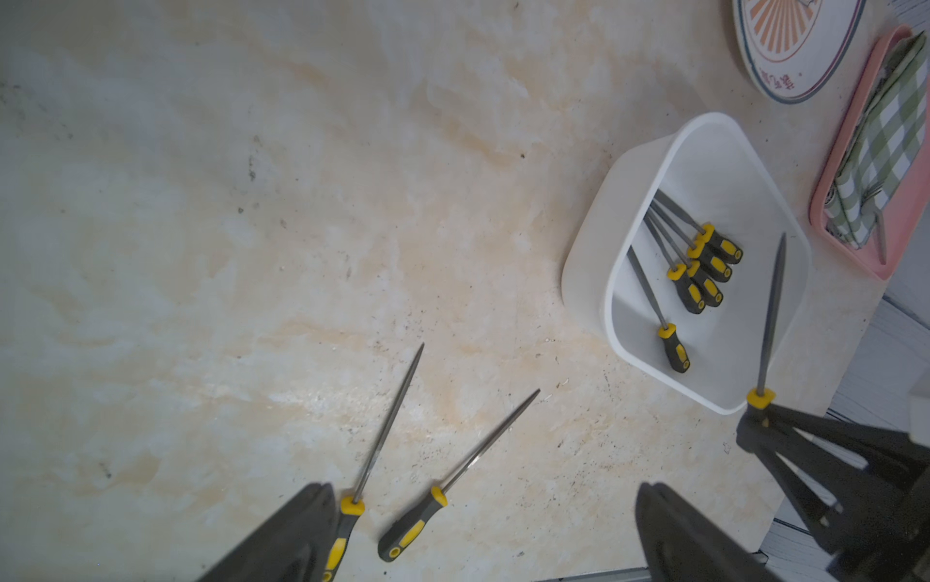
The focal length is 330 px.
### Estimate the distance from the fingertips to the white storage box near <702, 164>. Answer in centimeters. Write numbers in words.
twenty-eight centimetres

